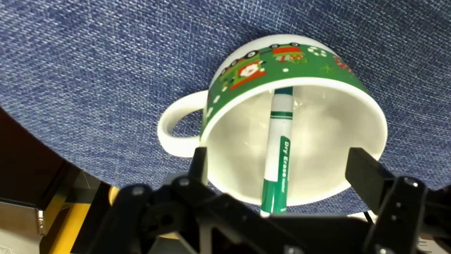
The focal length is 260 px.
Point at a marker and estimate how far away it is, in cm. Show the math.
Pixel: (280, 119)
Opposite edges: (267, 151), (289, 153)
Size in the image = √((289 − 267)² + (153 − 151)²) = 22 px
Actual size ≈ 1.7 cm
Depth = focal length × actual size ÷ size in the image = 260 × 1.7 ÷ 22 = 20.1 cm
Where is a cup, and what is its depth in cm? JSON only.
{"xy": [280, 61], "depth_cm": 14.9}
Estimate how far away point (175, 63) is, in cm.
21.9
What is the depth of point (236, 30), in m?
0.202
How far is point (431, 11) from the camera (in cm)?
19.4
